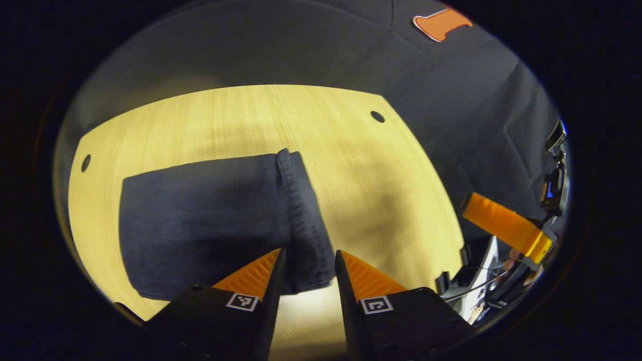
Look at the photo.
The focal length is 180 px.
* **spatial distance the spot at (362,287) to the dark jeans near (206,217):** 18.2 cm
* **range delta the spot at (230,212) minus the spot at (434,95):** -31.7 cm
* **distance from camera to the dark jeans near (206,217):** 16.5 cm
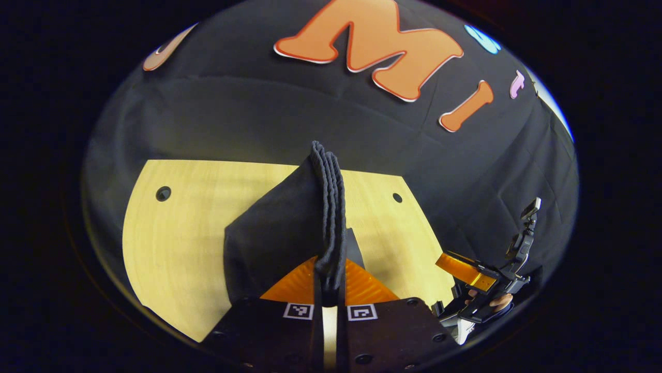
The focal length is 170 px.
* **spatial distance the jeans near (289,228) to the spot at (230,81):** 37.8 cm
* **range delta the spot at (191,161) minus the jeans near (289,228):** 23.4 cm
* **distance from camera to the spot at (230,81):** 24.4 cm
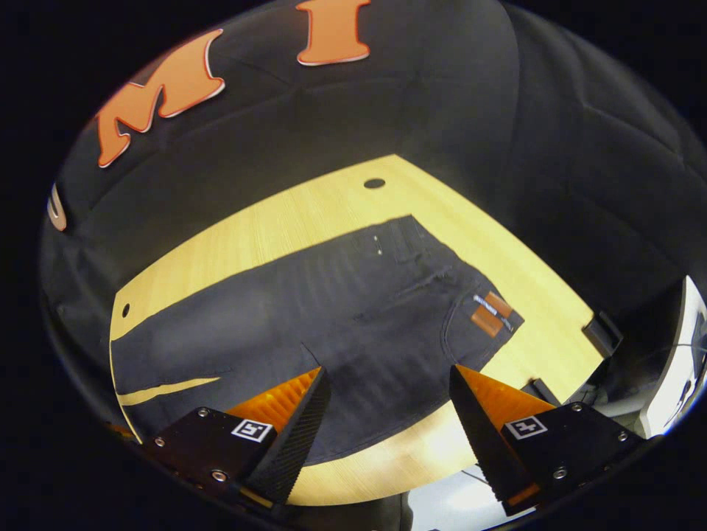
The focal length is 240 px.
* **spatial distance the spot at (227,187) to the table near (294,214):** 20.4 cm
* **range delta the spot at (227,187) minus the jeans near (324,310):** 18.0 cm
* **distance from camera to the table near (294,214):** 55.5 cm
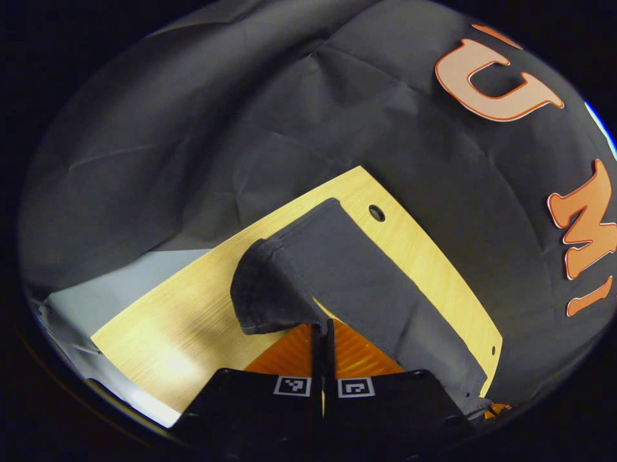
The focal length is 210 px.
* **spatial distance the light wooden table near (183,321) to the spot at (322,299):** 20.9 cm
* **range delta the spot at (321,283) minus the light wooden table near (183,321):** 11.7 cm
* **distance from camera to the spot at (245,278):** 26.9 cm
